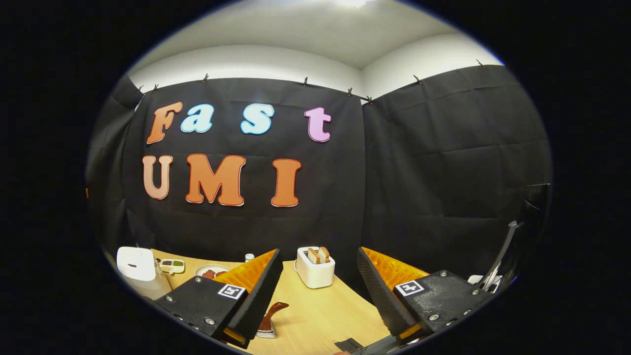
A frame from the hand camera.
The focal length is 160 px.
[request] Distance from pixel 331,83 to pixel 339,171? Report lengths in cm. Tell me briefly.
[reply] Best guess: 100.4 centimeters.
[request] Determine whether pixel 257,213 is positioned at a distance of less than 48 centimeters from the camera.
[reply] no
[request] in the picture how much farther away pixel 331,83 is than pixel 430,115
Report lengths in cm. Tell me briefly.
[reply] It's 56.4 centimeters deeper.
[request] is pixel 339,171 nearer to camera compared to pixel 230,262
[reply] no
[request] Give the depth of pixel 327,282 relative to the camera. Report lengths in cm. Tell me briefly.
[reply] Somewhere near 52.8 centimeters.
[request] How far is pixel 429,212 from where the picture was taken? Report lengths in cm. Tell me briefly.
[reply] 64.4 centimeters.
